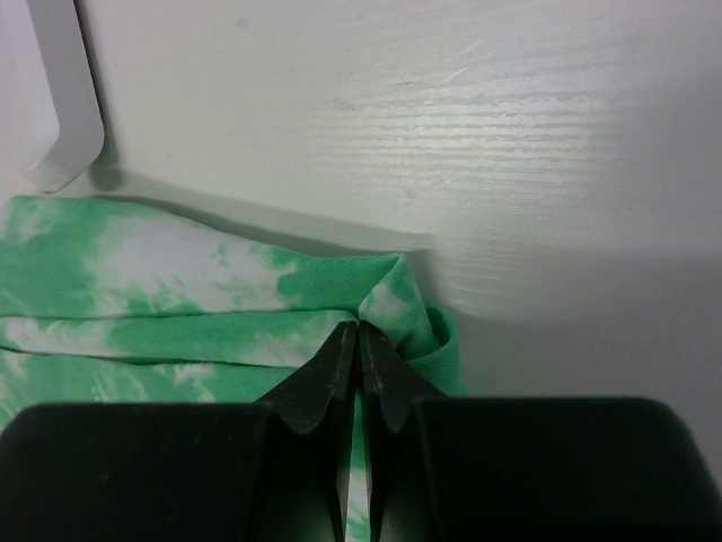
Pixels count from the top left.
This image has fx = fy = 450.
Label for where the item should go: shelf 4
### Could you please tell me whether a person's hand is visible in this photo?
No, there is no person's hand visible in the photo.

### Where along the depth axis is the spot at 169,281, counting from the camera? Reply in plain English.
I'd say 0.157 meters.

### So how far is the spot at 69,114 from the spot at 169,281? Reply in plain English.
Around 0.103 meters.

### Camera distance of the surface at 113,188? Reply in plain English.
0.214 meters, roughly.

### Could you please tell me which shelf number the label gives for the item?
Shelf 4

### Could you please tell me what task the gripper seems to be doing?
The gripper seems to be grasping a piece of fabric, perhaps to fold or move it.

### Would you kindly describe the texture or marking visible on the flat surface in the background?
The pale surface has faint, wood-grain-like lines running across it.

